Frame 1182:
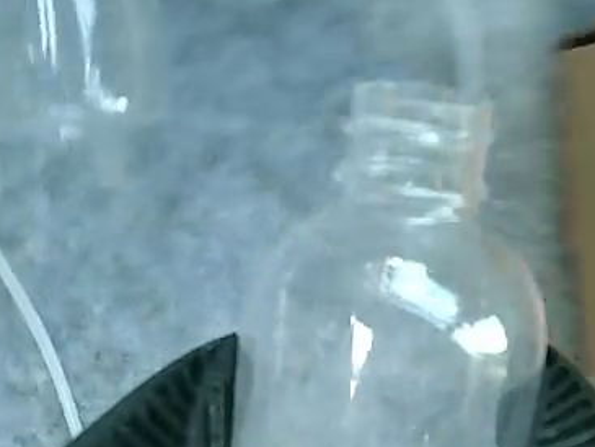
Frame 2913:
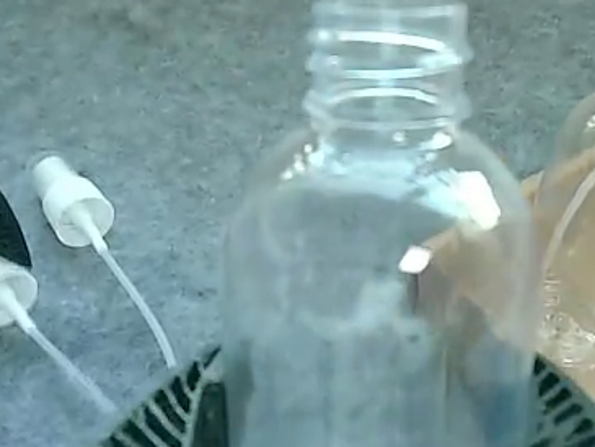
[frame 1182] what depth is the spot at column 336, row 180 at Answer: roughly 0.190 m
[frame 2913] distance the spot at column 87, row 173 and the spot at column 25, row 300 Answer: roughly 0.073 m
